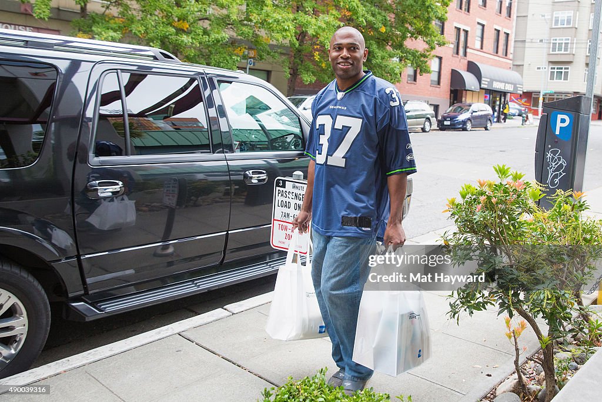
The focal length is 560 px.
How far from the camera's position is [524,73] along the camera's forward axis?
212 feet

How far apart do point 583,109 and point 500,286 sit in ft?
9.32

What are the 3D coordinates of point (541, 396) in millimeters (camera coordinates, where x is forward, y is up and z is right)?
(3061, -1070, 1316)

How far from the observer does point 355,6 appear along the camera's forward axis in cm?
1981

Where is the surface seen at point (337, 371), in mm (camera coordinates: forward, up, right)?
(3258, -992, 210)

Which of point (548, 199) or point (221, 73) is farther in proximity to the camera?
point (221, 73)

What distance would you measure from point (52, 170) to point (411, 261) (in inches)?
87.3

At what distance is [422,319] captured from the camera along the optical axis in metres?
2.80

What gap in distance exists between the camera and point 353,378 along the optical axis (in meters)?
2.97

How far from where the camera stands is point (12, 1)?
15.3m

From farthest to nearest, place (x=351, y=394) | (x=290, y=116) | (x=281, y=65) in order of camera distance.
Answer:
(x=281, y=65)
(x=290, y=116)
(x=351, y=394)

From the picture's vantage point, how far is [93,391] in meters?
3.13

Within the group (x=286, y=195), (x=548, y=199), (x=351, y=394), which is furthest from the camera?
(x=286, y=195)

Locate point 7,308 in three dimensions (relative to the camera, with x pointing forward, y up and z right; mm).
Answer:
(3291, -629, -1723)

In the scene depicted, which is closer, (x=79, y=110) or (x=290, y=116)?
(x=79, y=110)

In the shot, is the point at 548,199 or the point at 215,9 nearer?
the point at 548,199

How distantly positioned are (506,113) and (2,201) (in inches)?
1798

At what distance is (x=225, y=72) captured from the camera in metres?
4.68

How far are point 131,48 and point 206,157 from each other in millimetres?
1054

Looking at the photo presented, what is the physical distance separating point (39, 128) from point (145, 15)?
463 inches

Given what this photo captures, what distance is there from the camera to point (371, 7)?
71.8 ft

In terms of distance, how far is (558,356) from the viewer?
143 inches

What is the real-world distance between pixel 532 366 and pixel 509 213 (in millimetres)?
1103
